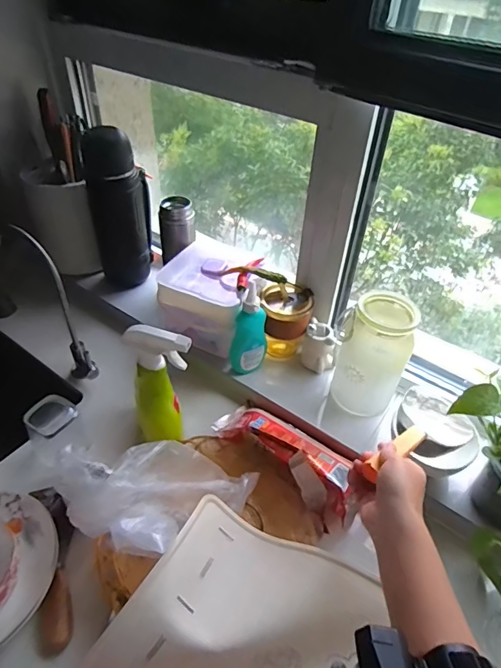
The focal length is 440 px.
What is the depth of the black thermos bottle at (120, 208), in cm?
83.0
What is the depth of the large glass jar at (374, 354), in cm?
64.6
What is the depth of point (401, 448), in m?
0.508
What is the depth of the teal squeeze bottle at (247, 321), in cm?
68.9
